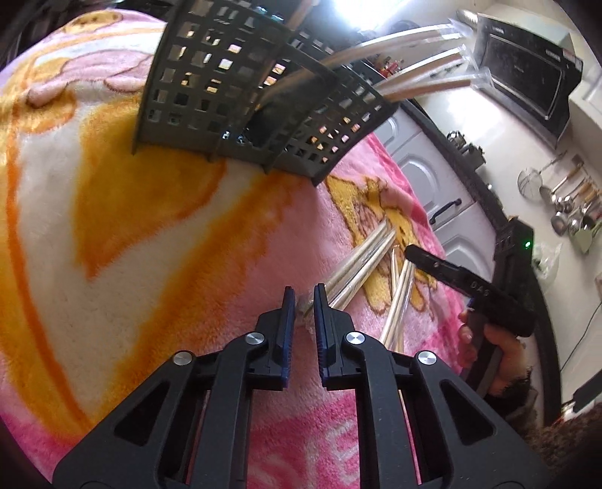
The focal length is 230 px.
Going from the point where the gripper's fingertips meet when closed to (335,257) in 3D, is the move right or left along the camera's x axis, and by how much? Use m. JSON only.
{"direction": "right", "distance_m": 0.028}

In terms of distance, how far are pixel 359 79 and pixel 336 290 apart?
15.3 cm

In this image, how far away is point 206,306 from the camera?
0.103 m

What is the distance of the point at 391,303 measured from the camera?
7.88 inches

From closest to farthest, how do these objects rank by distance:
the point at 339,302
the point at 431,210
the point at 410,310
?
the point at 339,302 < the point at 410,310 < the point at 431,210

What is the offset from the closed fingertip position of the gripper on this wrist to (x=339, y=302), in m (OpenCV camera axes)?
(0.027, 0.009, 0.026)

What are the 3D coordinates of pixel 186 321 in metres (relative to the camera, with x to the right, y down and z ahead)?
(-0.052, 0.037, 0.093)

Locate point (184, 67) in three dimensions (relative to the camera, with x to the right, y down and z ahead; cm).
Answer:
(-6.3, -9.4, 8.8)

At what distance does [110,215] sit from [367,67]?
0.790ft

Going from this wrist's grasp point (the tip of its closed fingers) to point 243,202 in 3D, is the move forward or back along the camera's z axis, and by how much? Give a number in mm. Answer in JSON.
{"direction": "forward", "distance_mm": 23}

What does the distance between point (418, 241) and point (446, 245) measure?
0.335 m

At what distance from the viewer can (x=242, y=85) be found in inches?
4.46

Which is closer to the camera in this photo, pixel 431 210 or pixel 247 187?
pixel 247 187

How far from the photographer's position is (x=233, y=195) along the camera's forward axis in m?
0.152

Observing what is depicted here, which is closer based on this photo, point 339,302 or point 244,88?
point 244,88

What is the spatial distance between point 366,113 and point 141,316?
0.200 metres

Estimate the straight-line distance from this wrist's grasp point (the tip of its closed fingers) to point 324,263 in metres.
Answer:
0.049

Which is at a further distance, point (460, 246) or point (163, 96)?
point (460, 246)

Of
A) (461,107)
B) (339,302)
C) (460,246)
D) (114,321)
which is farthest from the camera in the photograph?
(461,107)

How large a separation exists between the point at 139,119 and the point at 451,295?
0.455 meters

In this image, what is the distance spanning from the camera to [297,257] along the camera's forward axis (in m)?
0.158

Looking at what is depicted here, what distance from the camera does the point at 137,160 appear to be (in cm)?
11.4

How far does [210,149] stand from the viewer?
0.492 feet

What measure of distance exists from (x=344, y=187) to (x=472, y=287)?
0.172m

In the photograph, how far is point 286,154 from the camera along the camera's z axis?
0.600 feet

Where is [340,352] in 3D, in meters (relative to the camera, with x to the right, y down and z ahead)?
(0.015, 0.041, 0.076)

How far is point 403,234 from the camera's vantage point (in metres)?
0.311
